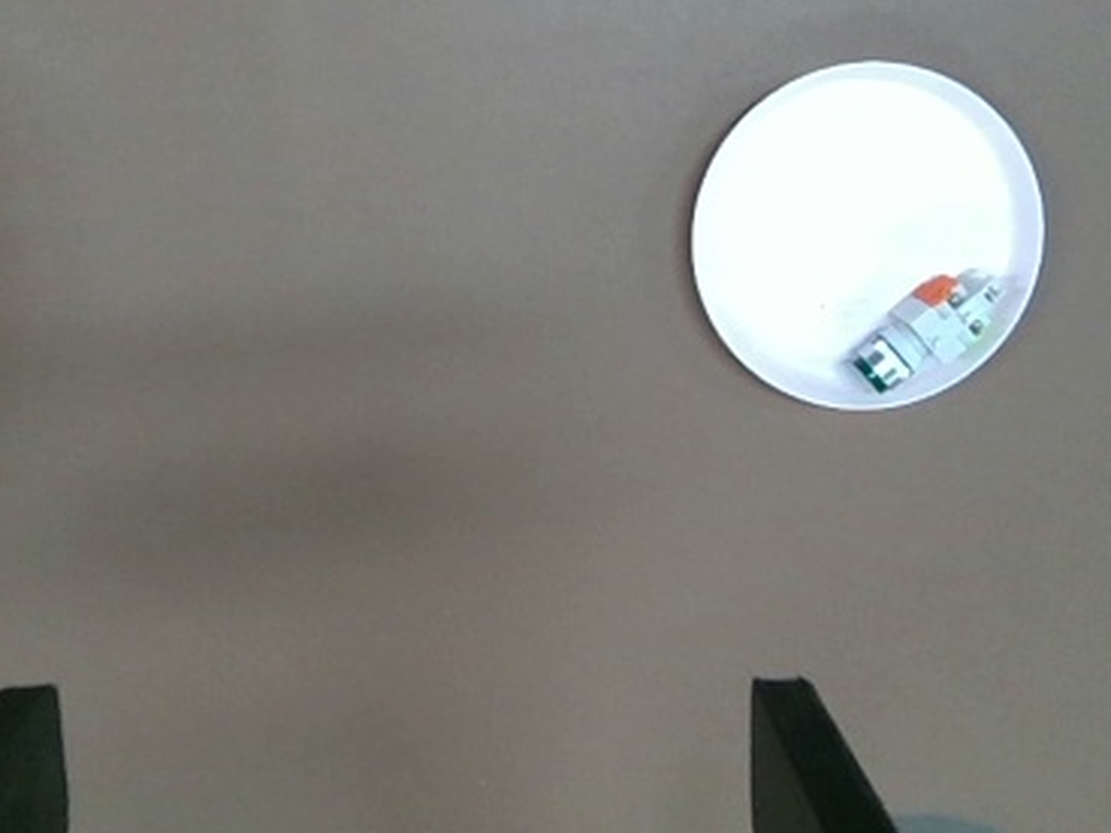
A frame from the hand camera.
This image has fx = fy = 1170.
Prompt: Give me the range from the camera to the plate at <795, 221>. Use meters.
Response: 0.630m

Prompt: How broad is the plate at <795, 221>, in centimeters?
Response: 18.8cm

